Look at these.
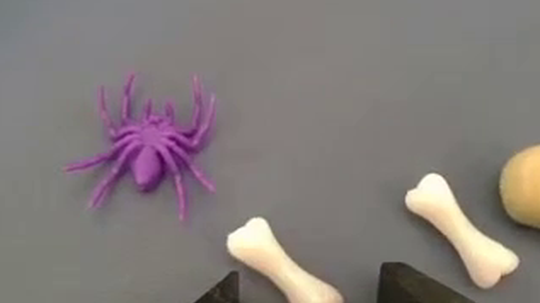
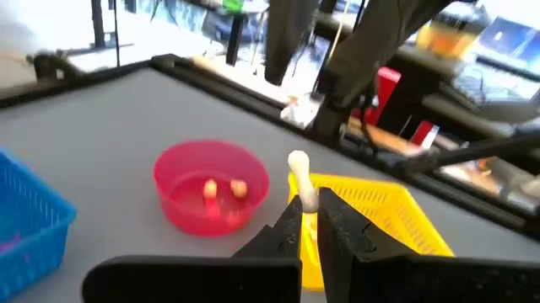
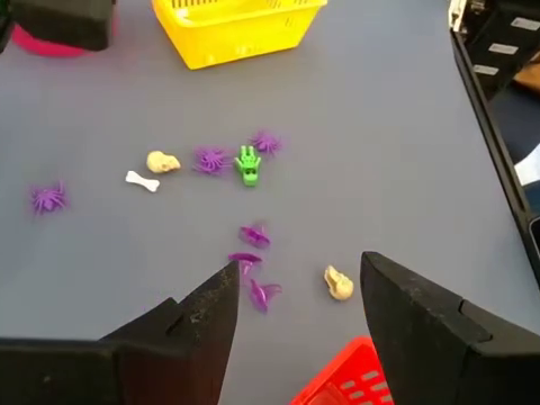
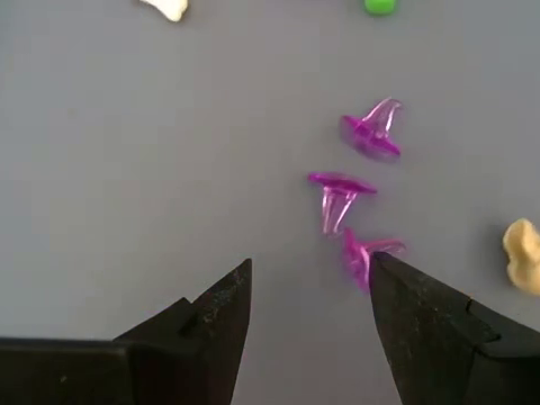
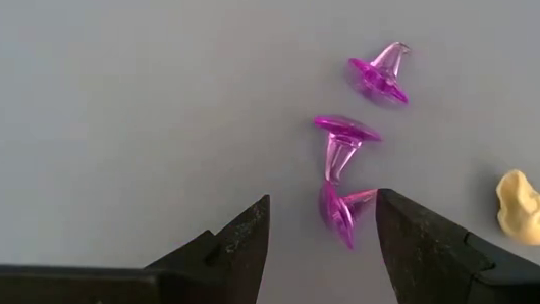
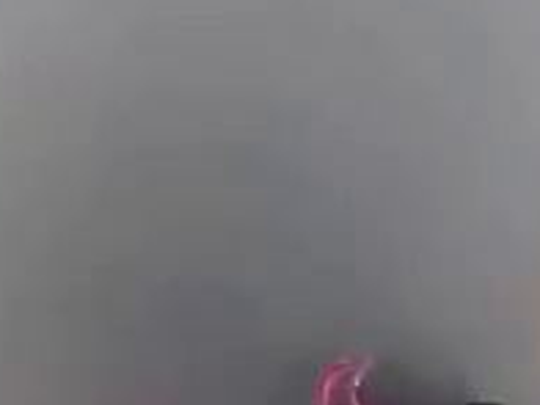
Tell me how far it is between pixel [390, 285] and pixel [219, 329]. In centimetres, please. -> 2.0 cm
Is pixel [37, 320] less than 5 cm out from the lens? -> no
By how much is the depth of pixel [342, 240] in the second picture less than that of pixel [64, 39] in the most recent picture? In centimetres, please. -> 2.5 cm
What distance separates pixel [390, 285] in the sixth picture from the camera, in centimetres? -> 10.1 cm
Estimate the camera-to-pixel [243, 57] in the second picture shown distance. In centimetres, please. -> 241.5 cm
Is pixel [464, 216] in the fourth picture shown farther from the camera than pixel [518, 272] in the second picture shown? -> yes
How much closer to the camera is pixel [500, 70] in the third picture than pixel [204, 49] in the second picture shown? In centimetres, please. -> 235.1 cm
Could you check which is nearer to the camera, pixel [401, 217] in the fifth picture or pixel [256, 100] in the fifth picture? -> pixel [401, 217] in the fifth picture
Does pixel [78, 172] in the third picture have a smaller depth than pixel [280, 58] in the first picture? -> no
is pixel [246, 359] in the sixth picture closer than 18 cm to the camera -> yes
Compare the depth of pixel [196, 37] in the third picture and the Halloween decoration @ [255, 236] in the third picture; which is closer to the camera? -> the Halloween decoration @ [255, 236] in the third picture
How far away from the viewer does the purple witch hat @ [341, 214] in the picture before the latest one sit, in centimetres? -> 11.3 cm
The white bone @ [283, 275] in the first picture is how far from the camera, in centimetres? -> 10.4 cm
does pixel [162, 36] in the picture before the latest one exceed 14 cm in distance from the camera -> no
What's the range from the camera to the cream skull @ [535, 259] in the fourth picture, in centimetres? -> 11.3 cm
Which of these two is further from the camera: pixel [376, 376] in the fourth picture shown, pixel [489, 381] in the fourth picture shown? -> pixel [376, 376] in the fourth picture shown
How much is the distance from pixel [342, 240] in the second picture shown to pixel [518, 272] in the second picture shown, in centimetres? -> 3.4 cm
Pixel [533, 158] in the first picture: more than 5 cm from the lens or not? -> yes
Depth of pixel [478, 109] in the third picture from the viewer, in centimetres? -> 40.2 cm
